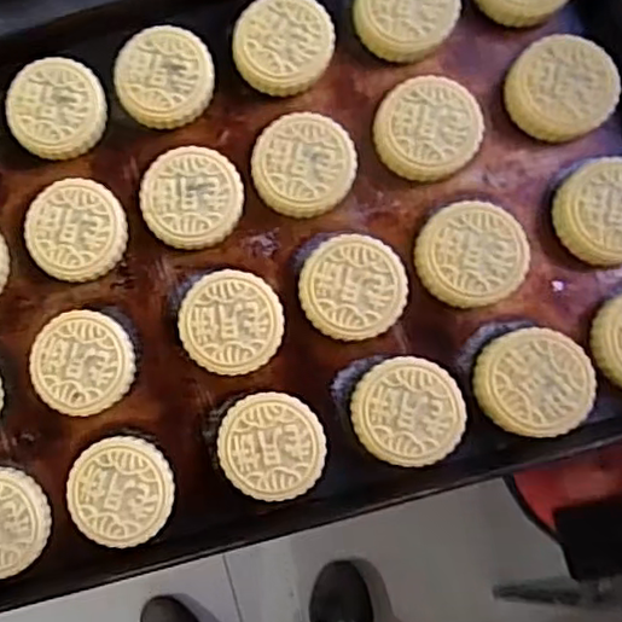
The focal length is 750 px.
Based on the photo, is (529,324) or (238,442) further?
(529,324)

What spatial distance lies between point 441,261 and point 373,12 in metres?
0.189

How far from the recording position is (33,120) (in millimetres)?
517

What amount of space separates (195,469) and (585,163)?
0.351 metres

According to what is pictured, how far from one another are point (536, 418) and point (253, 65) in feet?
1.029

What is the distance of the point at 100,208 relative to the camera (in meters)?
0.519

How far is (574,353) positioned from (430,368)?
94 mm

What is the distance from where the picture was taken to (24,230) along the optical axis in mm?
513

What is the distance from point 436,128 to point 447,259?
94mm

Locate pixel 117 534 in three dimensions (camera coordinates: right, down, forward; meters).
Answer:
(-0.131, 0.149, 0.494)

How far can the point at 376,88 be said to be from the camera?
1.903 ft

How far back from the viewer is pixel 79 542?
512 millimetres

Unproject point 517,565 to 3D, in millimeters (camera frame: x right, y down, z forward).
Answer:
(332, 424, 1363)

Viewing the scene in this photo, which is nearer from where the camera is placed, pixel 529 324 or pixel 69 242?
pixel 69 242

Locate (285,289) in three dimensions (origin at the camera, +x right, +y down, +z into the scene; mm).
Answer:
(-21, -16, 542)

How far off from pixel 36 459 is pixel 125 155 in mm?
235

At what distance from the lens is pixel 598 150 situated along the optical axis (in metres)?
0.583

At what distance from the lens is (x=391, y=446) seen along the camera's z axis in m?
0.526

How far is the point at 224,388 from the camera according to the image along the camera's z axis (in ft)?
1.762

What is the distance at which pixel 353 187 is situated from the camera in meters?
0.566
